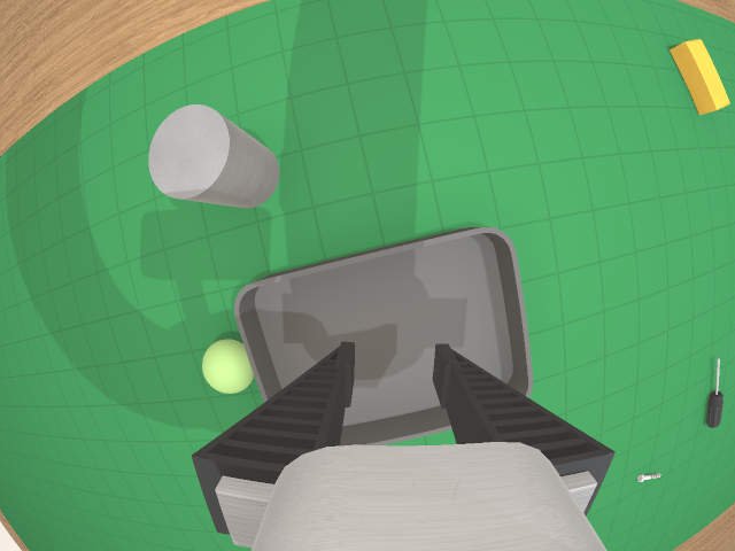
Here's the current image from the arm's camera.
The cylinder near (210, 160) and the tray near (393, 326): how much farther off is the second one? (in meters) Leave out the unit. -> 0.084
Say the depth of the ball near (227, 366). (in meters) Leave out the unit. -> 0.189
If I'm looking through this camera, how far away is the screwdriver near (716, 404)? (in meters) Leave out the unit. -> 0.207
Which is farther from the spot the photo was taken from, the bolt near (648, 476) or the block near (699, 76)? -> bolt
